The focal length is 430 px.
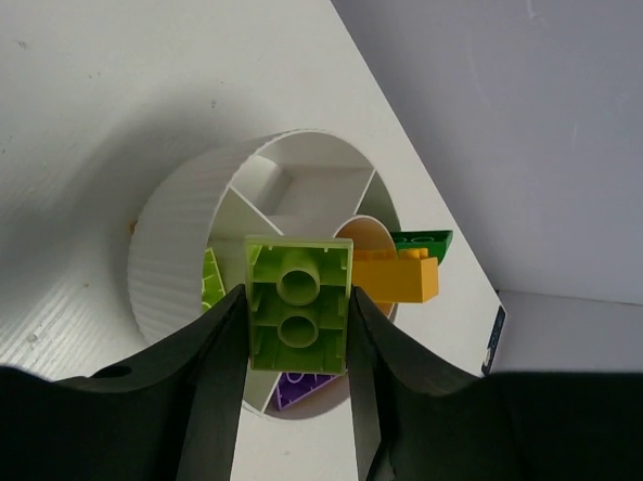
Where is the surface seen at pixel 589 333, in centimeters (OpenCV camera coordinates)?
(37.9, 13.1, 59.7)

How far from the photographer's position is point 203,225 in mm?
171

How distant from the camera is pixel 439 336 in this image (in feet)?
1.689

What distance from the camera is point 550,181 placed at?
1.547 ft

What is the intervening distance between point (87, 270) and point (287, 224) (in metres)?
0.111

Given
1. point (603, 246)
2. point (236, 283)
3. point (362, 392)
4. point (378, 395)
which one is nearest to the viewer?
point (378, 395)

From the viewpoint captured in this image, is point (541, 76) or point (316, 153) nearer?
point (316, 153)

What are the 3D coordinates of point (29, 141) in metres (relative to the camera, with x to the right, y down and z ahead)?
(-0.141, -0.048, 0.202)

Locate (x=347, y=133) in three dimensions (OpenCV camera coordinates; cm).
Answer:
(2.3, -9.4, 37.7)

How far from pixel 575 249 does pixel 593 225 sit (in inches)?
2.23

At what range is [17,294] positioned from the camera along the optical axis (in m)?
0.200

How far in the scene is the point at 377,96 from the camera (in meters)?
0.408

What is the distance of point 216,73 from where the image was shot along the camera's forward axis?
0.910ft

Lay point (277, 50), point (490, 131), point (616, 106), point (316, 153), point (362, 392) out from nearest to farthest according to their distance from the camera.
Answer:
point (362, 392) → point (316, 153) → point (277, 50) → point (616, 106) → point (490, 131)

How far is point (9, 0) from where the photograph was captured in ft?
0.642

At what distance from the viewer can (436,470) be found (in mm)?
50

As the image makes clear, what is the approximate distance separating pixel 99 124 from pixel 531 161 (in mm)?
419

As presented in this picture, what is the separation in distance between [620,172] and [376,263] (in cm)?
36.4

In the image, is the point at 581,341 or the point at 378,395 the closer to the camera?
the point at 378,395

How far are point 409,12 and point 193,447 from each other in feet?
1.315

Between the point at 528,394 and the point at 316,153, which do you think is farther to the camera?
the point at 316,153

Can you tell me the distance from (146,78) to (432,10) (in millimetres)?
256

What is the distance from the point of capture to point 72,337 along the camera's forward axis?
0.713 ft
